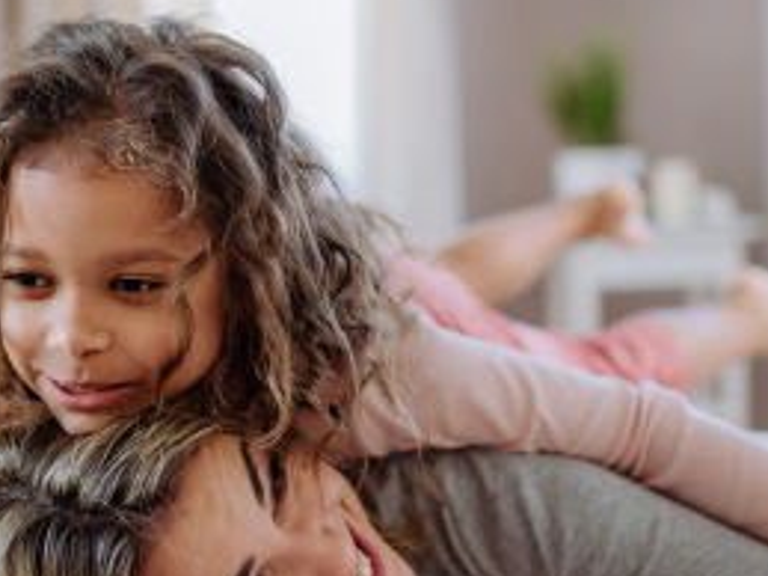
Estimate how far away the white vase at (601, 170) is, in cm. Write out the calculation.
Edges: (550, 171), (646, 164)
True span: about 23.8 cm
Apparent span = sqrt((646 - 550)^2 + (171 - 164)^2) = 96 px
Focal length: about 1360 px
Depth = focal length * true span / apparent span = 1360 * 23.8 / 96 = 337.2 cm
